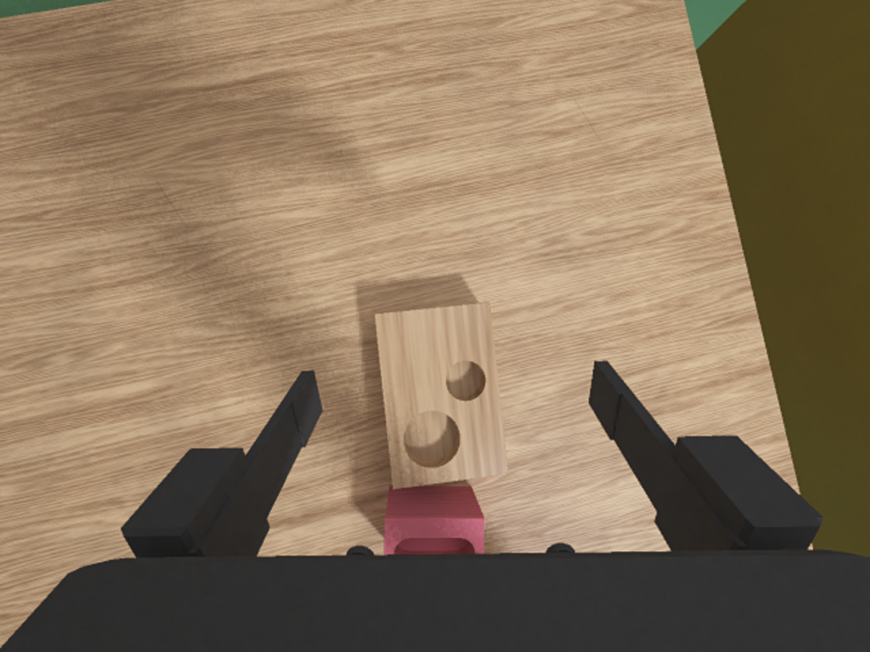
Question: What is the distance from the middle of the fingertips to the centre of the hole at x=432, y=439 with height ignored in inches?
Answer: 2 in.

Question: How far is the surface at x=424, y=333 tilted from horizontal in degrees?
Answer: 0°.

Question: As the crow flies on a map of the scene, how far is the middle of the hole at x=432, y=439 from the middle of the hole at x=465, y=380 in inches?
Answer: 2 in.

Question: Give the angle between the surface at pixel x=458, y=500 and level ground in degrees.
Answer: 90°.

